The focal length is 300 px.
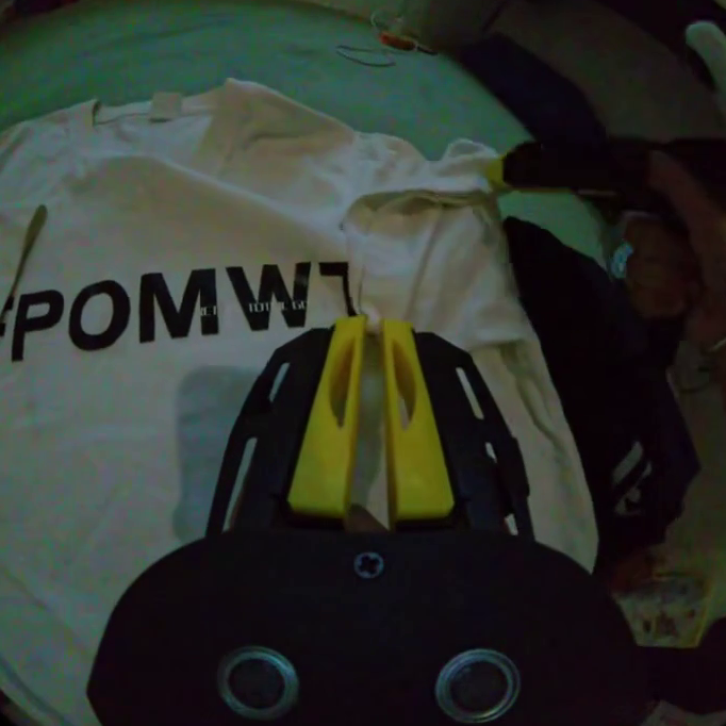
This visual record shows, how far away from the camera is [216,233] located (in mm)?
215

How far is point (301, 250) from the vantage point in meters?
0.23

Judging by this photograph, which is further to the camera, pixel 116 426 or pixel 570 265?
pixel 570 265

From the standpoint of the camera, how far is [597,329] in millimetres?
263

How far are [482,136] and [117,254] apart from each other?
0.73m

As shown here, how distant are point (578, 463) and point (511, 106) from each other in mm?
1258

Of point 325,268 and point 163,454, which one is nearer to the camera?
point 163,454

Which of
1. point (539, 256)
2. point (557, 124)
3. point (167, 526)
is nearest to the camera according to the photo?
point (167, 526)

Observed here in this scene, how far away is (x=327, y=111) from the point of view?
340 millimetres

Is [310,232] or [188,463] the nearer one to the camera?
[188,463]

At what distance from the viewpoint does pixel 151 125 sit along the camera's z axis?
22.0 cm

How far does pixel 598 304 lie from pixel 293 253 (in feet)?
1.09

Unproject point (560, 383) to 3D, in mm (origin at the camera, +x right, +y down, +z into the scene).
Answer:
(214, 25, 281)

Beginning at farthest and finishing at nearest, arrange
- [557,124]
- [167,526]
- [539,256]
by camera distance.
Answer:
1. [557,124]
2. [539,256]
3. [167,526]

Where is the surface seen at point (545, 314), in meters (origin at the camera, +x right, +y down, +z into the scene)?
(0.205, -0.052, 0.294)

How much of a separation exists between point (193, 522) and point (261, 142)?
35.2 centimetres

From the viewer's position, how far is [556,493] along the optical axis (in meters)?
0.25

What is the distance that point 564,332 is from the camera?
0.28 metres

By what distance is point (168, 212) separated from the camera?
203mm

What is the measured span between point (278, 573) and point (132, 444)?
172 mm

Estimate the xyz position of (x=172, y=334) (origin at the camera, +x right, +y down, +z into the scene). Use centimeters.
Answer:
(-13.4, -1.8, 18.5)

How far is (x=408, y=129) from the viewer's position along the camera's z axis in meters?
0.40

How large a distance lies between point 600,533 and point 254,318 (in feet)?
1.40
